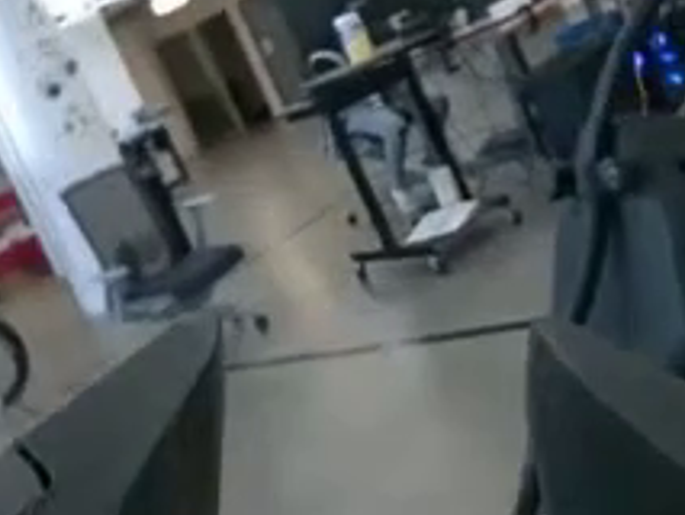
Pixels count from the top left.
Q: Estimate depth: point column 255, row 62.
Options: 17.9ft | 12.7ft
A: 17.9ft
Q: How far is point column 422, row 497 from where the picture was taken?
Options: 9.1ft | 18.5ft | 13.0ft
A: 9.1ft
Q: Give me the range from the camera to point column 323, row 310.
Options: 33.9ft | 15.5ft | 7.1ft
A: 15.5ft
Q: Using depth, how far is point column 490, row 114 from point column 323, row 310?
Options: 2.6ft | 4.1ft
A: 4.1ft
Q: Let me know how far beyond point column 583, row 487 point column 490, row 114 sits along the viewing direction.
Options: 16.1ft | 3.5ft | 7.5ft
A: 16.1ft
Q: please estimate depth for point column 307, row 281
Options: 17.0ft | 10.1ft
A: 17.0ft
